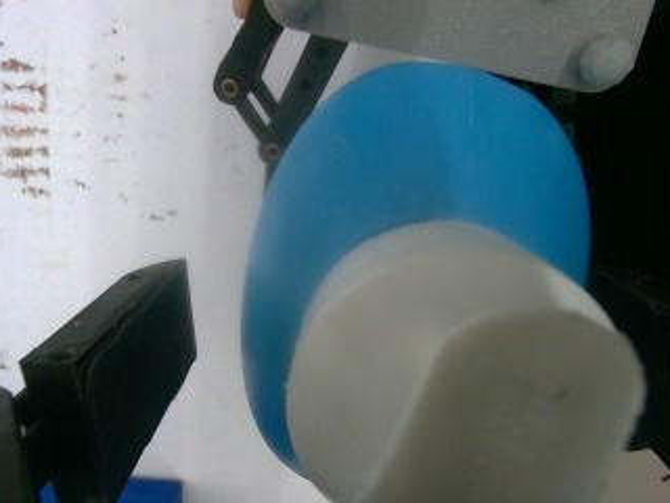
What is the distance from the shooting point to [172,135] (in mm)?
256

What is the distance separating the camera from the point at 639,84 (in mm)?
345

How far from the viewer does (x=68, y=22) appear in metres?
0.240

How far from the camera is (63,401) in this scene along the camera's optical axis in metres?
0.060

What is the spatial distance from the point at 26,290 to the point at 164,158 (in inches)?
4.78

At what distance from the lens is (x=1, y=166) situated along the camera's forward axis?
259 millimetres

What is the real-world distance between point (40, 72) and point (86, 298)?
0.131 metres

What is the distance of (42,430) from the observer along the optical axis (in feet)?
0.201

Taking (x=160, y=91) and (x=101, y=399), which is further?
(x=160, y=91)

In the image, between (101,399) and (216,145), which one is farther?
(216,145)

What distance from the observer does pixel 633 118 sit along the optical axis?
1.162 ft

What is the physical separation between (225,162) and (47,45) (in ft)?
0.364

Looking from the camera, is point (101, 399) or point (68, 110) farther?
point (68, 110)

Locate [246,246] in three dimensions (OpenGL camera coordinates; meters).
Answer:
(-0.053, 0.003, -0.270)

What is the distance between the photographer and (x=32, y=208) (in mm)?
265

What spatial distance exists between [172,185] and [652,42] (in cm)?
35.8

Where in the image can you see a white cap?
(463, 367)

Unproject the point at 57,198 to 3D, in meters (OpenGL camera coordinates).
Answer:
(-0.161, 0.031, -0.264)
